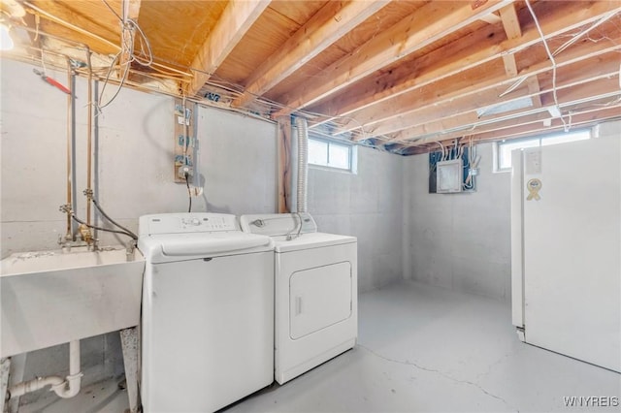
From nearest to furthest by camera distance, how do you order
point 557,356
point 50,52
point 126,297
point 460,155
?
point 126,297 → point 50,52 → point 557,356 → point 460,155

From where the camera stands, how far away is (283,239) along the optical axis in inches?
78.1

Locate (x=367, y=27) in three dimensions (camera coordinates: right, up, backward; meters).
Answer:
(0.35, 1.11, -1.57)

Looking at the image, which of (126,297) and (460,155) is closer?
(126,297)

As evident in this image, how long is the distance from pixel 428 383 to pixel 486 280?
2272 mm

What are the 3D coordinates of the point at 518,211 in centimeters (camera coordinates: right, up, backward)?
(187, -5, -228)

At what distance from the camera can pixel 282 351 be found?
1.69m

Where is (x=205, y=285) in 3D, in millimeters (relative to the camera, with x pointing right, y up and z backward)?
(-582, -437, -1402)

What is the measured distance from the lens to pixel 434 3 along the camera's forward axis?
134cm

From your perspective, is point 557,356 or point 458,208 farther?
point 458,208

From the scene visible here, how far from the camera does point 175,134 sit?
2031 mm

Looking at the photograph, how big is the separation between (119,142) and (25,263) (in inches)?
35.9

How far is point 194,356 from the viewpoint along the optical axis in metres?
1.38

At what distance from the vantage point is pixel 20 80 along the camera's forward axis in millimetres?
1534

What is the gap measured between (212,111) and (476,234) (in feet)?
11.9

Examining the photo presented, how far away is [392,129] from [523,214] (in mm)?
1510

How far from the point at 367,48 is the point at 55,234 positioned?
2.34 m

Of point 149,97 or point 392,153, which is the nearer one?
point 149,97

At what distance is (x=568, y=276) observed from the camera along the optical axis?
2.00m

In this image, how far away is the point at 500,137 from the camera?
3238 mm

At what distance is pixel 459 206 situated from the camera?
12.0ft

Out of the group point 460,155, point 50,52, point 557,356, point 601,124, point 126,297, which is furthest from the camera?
point 460,155

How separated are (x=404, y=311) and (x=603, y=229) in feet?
5.98
